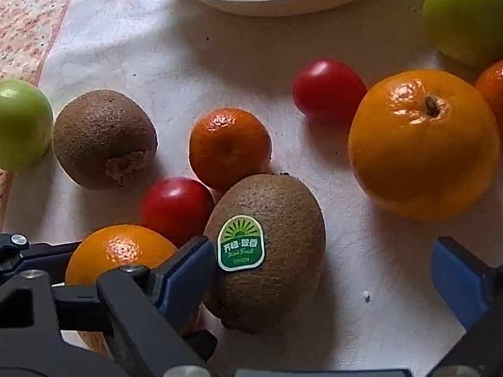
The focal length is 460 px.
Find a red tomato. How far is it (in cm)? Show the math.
Location: (328, 89)
Opposite edges: (313, 119), (342, 62)
Apparent size = sqrt((342 - 313)**2 + (119 - 62)**2) = 64 px
Actual size ~ 3.0 cm
Depth = focal length * actual size / apparent size = 460 * 3.0 / 64 = 21.6 cm
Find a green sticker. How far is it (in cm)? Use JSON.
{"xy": [239, 239], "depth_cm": 16.1}
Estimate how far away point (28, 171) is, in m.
0.240
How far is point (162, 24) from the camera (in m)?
0.281
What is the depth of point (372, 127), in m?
0.171
